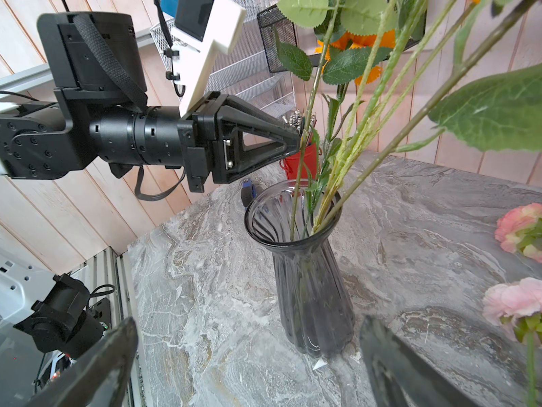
Depth check: is pixel (152, 335) in front of pixel (289, 56) from the camera's point of view?
no

Tell me the distance from the viewpoint to pixel (221, 49). Measure in centimeters.
17.0 cm

What's the z-distance of pixel (299, 75) from the camera? Measure in centimeters.
22.2 cm

Looking at this photo, what's the depth of pixel (208, 352)? Measure in centimeters.
36.2 cm

Is the distance from the camera to pixel (20, 286) smaller than the distance from the camera to pixel (402, 349)?
no

Estimate the real-world distance between pixel (299, 75) and pixel (20, 286). Measure in centimeters.
45.5 cm

how far pixel (402, 349) from pixel (208, 352)
Measure in centimeters.
36.6 cm

